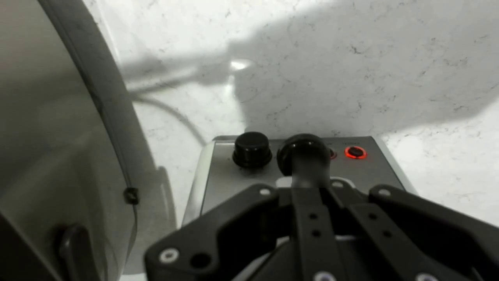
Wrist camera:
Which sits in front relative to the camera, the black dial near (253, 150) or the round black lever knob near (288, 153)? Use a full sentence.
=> Of the round black lever knob near (288, 153) and the black dial near (253, 150), the one nearer the lens is the round black lever knob.
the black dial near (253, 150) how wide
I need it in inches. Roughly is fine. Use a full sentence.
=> The black dial near (253, 150) measures 1 in across.
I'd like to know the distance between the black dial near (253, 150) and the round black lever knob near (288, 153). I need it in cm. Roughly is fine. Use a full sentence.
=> Between the black dial near (253, 150) and the round black lever knob near (288, 153), the distance is 4 cm.
